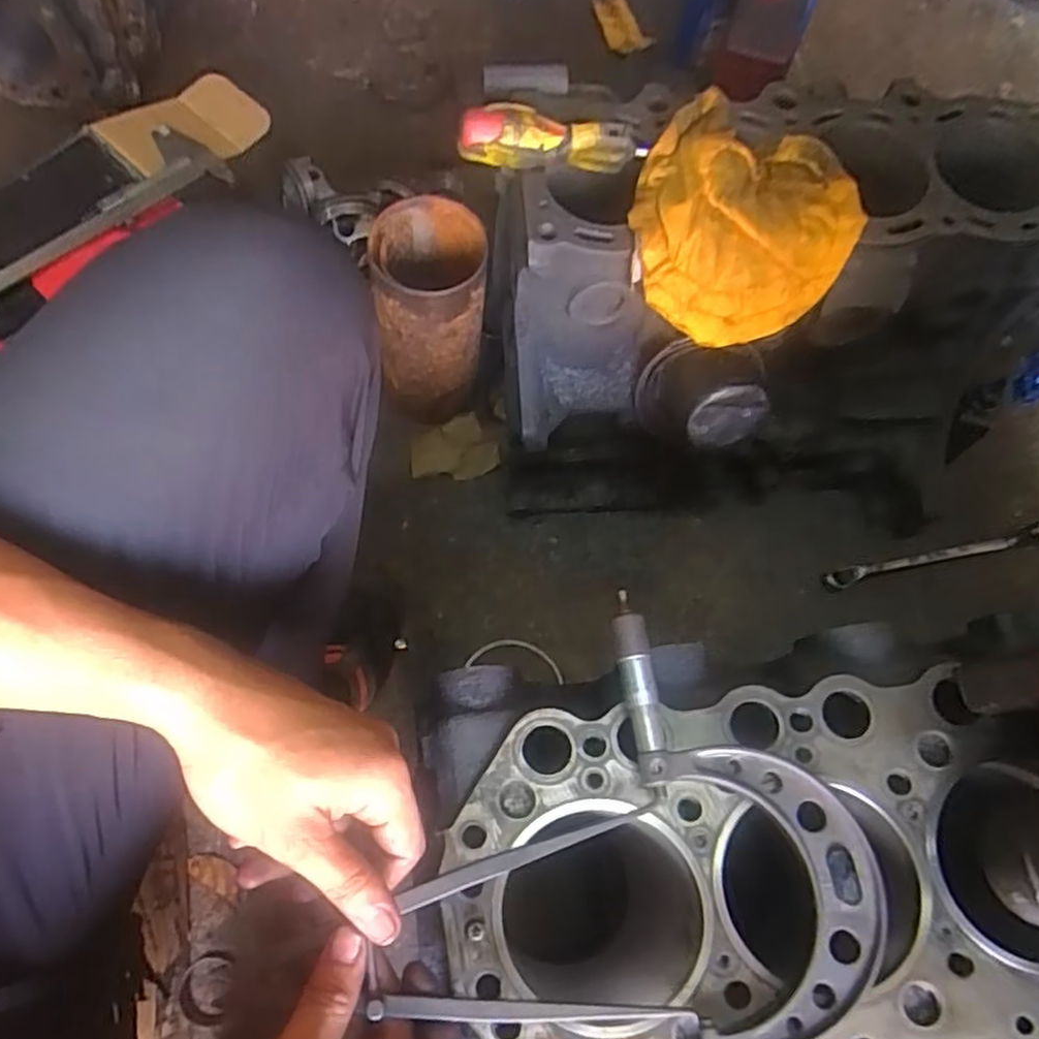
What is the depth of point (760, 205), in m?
0.471
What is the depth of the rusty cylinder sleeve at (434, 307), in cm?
67.3
